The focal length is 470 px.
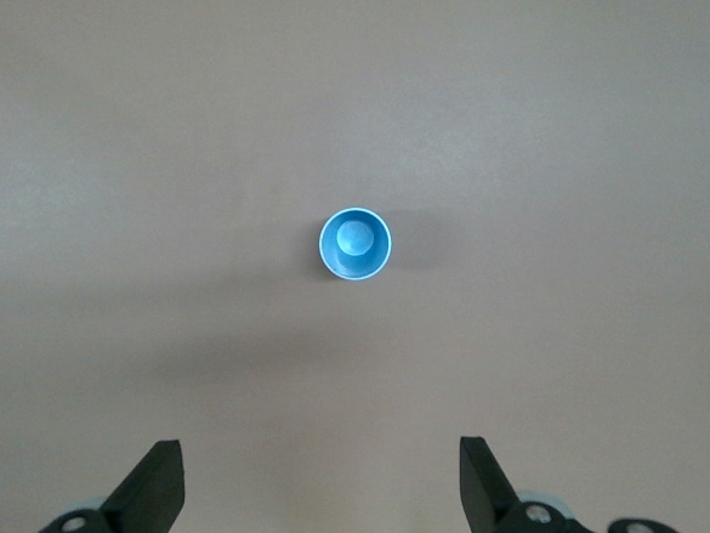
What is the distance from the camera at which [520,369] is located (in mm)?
637

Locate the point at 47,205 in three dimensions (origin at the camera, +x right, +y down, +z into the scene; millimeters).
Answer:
(-409, -81, 620)

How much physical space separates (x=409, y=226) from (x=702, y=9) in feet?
1.42

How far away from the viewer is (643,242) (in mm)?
609

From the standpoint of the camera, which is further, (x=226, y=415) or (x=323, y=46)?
(x=226, y=415)

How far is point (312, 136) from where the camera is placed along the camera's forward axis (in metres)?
0.60

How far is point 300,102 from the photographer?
59.4 centimetres

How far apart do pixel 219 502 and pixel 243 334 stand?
260 millimetres

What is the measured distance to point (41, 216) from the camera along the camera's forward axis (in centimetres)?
62.2

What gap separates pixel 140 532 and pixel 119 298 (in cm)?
58.2

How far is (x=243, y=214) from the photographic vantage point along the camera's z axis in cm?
61.6

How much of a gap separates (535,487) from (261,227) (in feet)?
1.74

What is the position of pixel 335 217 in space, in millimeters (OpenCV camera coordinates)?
(-24, -59, 576)

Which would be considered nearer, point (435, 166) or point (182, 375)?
point (435, 166)

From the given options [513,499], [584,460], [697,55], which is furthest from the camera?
[584,460]

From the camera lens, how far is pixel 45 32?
588 millimetres

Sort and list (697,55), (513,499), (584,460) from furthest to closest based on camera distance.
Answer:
(584,460) > (697,55) > (513,499)

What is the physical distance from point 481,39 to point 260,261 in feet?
1.29

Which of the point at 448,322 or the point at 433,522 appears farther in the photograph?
the point at 433,522

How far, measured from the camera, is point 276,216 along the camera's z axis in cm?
61.6

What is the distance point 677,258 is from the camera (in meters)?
0.61

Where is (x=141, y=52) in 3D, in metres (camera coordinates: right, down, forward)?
(-0.269, -0.269, 0.589)

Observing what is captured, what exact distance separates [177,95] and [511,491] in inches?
24.11
